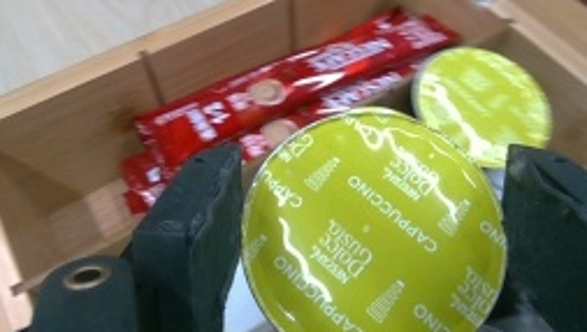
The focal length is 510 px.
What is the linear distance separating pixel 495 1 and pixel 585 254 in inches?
7.12

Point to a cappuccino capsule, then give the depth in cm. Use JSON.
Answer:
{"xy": [372, 242], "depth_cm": 8.3}

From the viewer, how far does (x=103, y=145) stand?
22.8 cm

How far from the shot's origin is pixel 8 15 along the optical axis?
331 mm

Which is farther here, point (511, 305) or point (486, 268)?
point (511, 305)

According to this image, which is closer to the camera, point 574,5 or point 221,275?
point 221,275

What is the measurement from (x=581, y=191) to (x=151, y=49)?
0.573 ft

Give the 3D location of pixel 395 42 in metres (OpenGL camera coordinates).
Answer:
(0.048, 0.058, -0.232)

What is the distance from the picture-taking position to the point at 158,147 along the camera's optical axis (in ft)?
0.695

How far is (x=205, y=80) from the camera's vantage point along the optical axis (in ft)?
0.760

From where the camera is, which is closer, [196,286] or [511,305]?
[196,286]

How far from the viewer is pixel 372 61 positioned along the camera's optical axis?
0.224 meters

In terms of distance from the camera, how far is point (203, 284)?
0.234 ft

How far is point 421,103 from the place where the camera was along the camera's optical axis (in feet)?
0.607

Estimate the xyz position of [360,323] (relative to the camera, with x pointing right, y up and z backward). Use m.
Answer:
(0.011, -0.025, -0.079)

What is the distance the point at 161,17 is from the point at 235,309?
219 millimetres

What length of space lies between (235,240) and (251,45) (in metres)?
0.163

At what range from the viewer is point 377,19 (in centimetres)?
26.0
